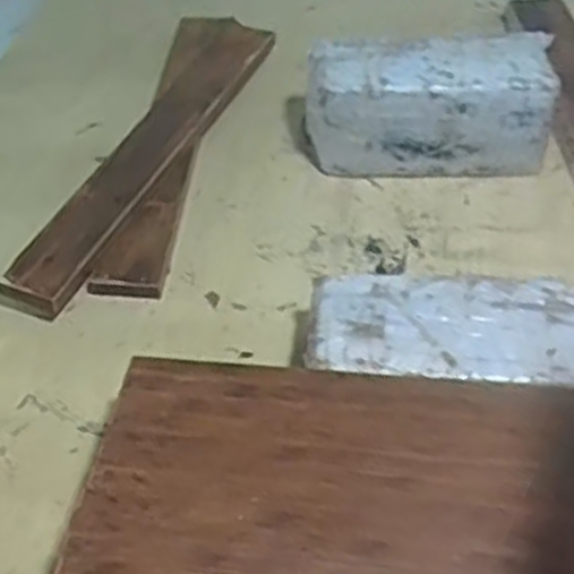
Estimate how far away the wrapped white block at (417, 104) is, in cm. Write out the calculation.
Opposite edges: (305, 99), (559, 96)
Actual span ≈ 24.1 cm
Span in the image = √((559 − 305)² + (99 − 96)²) = 254 px
Focal length ≈ 880 px
Distance from the camera = focal length × actual span ÷ span in the image = 880 × 24.1 ÷ 254 = 83.5 cm
